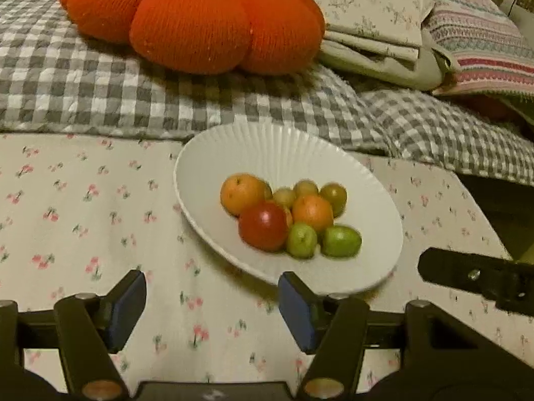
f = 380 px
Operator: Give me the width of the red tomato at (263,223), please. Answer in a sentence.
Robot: Measured across, the red tomato at (263,223) comes to 3.8 cm.
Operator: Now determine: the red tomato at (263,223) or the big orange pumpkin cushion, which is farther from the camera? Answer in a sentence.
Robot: In terms of distance to the camera, between the red tomato at (263,223) and the big orange pumpkin cushion the larger belongs to the big orange pumpkin cushion.
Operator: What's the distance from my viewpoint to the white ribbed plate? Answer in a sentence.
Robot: The white ribbed plate is at a depth of 39.4 cm.
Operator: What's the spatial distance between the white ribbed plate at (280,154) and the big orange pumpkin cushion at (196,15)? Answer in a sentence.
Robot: Measured in 3D, the distance from the white ribbed plate at (280,154) to the big orange pumpkin cushion at (196,15) is 17.1 cm.
